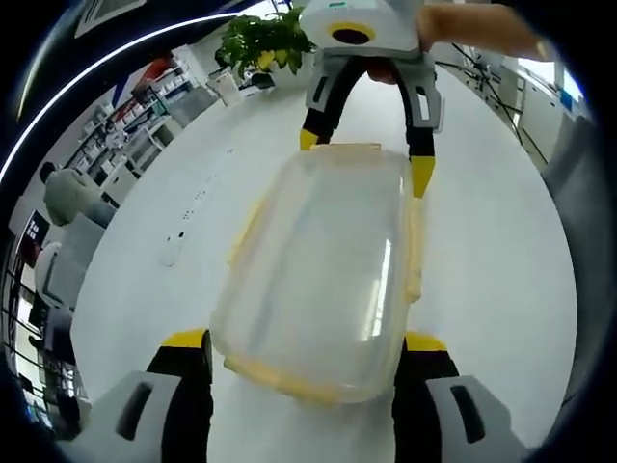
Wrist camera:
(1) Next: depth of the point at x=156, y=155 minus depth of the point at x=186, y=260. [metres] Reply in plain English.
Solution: I'd say 1.844 metres.
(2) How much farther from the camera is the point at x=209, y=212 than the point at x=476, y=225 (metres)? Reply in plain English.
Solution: It's 0.132 metres farther away.
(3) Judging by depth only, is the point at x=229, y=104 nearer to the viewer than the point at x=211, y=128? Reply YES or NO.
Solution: NO
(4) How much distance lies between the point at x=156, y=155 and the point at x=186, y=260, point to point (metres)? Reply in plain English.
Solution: Roughly 2.893 metres in a straight line.
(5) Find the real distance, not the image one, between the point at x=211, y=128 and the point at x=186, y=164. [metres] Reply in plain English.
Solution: The distance is about 0.204 metres.
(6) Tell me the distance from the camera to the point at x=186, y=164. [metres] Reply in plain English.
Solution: About 0.456 metres from the camera.
